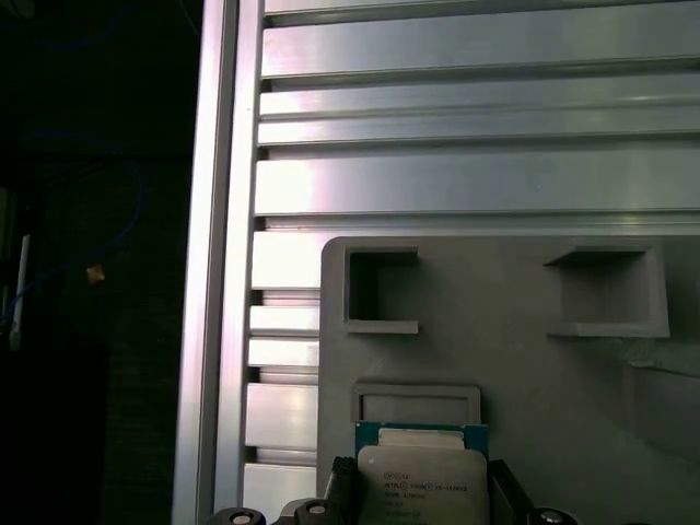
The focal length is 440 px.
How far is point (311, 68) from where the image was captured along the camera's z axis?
9.08 inches

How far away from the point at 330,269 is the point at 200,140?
0.326 feet

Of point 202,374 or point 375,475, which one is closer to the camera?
point 375,475

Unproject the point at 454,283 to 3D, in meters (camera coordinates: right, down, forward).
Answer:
(0.049, 0.007, 0.204)

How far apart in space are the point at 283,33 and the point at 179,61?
116.9 centimetres

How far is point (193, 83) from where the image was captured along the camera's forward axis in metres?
1.20

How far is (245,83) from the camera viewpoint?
8.96 inches

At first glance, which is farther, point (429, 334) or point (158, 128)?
point (158, 128)

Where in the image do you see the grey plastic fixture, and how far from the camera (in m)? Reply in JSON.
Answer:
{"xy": [525, 373], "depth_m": 0.200}

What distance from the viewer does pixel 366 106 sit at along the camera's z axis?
226 mm

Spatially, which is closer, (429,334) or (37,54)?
(429,334)

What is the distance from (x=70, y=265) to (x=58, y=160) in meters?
0.31

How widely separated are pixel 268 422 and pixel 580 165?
20.3 centimetres

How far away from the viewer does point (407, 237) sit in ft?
0.64

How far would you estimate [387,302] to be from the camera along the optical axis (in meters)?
0.20

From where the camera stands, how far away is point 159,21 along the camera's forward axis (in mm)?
1233

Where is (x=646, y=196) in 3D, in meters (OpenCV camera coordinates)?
(0.148, -0.036, 0.214)

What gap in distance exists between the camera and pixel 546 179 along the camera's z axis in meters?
0.22

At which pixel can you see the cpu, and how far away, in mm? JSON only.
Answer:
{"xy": [423, 479], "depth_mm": 136}
